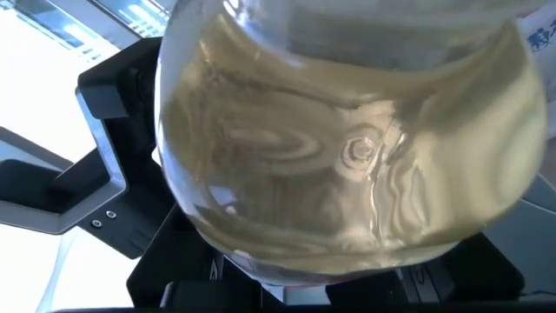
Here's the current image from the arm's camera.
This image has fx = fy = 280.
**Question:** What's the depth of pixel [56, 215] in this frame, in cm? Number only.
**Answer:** 25.5

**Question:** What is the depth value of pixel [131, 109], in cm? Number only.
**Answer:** 17.3

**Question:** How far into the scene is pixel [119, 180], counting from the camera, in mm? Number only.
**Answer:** 225

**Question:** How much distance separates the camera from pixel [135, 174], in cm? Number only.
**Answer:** 23.7

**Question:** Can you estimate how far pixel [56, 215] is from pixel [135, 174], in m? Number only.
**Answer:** 0.092

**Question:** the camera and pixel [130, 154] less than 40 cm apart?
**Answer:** Yes.

